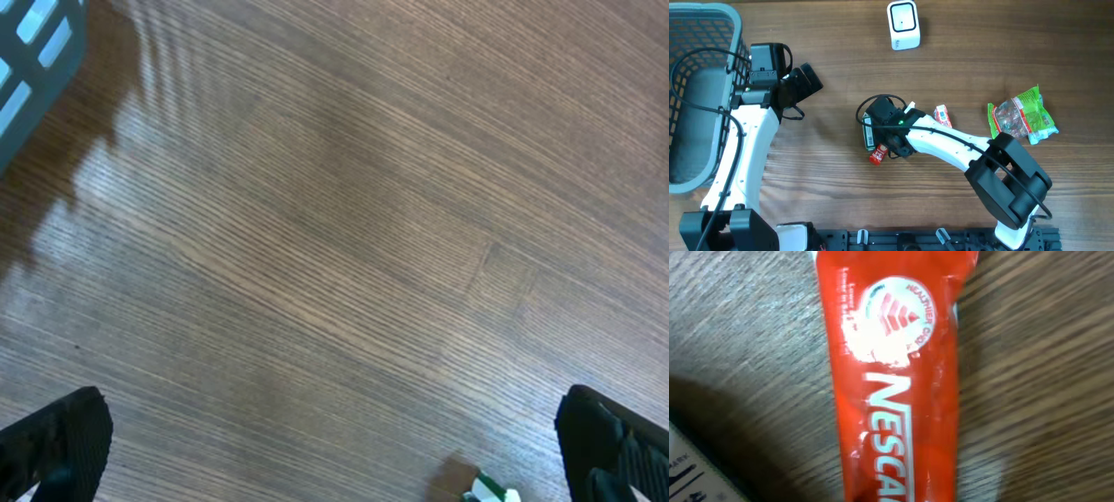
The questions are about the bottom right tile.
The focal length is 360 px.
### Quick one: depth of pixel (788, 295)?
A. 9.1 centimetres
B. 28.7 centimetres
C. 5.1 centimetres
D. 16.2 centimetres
A

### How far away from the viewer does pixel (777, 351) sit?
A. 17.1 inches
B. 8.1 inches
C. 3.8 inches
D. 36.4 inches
C

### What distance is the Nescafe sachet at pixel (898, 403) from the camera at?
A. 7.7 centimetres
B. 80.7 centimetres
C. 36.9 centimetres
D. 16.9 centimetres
A

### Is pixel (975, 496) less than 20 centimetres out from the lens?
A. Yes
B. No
A

